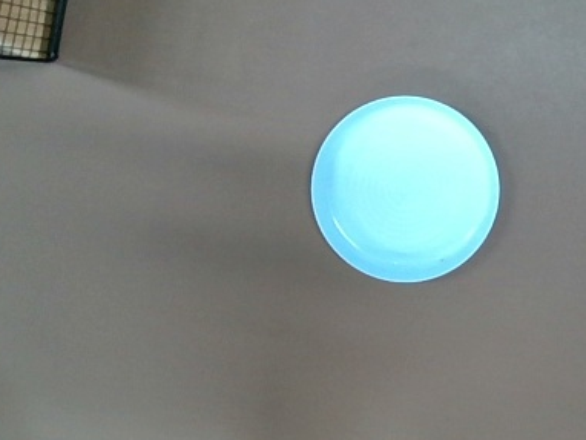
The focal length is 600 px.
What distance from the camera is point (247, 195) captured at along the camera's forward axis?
24.94 inches

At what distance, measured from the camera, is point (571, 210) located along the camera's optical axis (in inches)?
21.90

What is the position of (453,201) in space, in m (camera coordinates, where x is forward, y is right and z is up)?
(0.580, 0.160, 0.018)

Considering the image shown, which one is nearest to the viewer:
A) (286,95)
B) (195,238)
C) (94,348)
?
(286,95)

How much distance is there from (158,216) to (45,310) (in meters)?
0.188

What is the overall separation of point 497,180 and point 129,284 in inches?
16.35

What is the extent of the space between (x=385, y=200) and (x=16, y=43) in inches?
15.05

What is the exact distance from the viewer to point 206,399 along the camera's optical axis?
0.698 m

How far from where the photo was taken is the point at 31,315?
72.8cm

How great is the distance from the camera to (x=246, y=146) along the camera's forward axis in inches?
24.54

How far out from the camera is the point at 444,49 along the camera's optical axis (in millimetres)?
557

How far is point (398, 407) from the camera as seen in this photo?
2.111 feet

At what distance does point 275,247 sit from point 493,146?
247 mm

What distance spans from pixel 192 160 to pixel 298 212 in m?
0.122

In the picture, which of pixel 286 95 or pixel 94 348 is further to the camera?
pixel 94 348

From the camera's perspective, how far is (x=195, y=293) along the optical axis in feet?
2.203

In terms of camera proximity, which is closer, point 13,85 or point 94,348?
point 13,85

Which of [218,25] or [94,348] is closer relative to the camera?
[218,25]

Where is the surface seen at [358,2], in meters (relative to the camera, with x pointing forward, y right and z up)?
(0.567, 0.062, 0.204)

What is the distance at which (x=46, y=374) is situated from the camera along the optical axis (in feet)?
2.433

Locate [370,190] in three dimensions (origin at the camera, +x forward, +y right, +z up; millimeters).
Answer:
(599, 79, 29)

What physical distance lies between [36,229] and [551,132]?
560 millimetres

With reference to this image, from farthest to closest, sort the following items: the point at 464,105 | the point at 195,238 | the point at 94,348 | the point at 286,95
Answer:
the point at 94,348 → the point at 195,238 → the point at 286,95 → the point at 464,105
